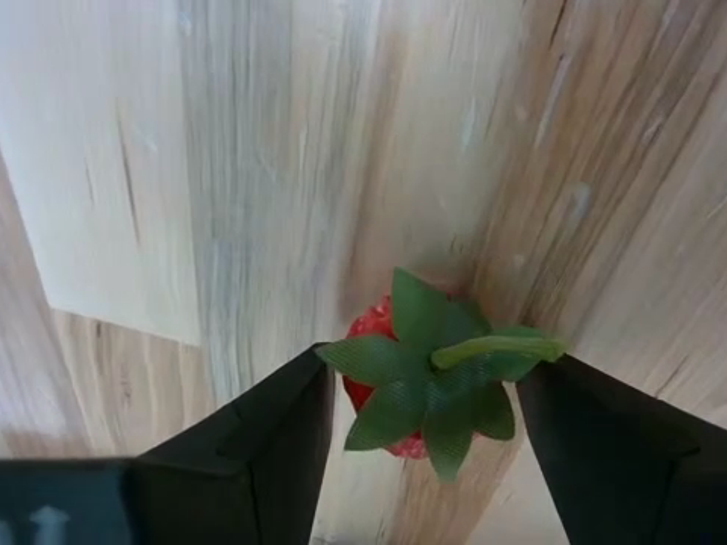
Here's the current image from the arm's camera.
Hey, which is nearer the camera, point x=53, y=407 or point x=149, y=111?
Point x=149, y=111.

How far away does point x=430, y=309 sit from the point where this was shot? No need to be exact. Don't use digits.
Nine centimetres.

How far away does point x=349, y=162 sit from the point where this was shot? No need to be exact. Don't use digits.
Nine centimetres.

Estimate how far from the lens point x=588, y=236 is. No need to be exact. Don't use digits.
Nine centimetres.

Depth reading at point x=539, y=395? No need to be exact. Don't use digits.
Nine centimetres.

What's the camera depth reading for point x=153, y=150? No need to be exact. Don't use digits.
Ten centimetres.

